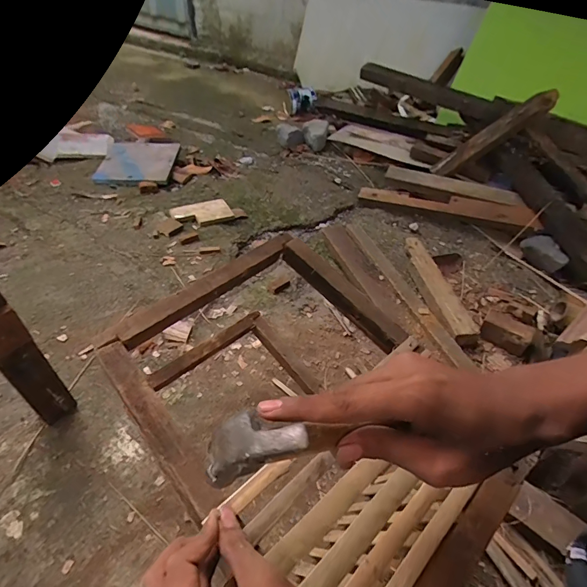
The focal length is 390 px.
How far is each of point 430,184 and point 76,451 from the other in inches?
45.66

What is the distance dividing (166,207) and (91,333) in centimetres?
49.3

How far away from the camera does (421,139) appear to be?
1.384 meters

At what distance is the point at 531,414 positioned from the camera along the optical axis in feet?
0.770

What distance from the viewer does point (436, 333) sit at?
0.816m

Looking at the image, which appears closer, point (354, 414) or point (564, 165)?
point (354, 414)

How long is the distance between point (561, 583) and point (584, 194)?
105.4 cm

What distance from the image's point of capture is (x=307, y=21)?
1753 millimetres

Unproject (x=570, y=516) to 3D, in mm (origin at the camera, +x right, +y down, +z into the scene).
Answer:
(411, 332, 581)

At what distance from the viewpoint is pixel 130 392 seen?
34.9cm

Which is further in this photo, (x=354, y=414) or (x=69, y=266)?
(x=69, y=266)

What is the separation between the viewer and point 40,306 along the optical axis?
2.931 ft

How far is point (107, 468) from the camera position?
0.644 metres

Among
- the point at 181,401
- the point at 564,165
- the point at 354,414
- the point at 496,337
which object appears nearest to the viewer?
the point at 354,414

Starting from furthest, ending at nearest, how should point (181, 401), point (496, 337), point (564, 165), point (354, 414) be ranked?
point (564, 165), point (496, 337), point (181, 401), point (354, 414)

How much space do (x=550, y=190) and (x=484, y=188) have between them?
17.8 cm

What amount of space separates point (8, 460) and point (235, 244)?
68.8 centimetres

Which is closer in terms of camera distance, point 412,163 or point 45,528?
point 45,528

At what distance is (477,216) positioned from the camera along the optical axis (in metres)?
1.176

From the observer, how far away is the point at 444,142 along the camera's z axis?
1331 millimetres

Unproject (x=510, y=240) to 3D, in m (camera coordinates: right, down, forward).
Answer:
(0.664, -0.162, 1.198)

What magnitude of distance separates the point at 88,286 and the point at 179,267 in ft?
0.712

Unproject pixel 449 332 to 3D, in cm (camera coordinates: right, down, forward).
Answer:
(33.0, 8.2, 82.7)
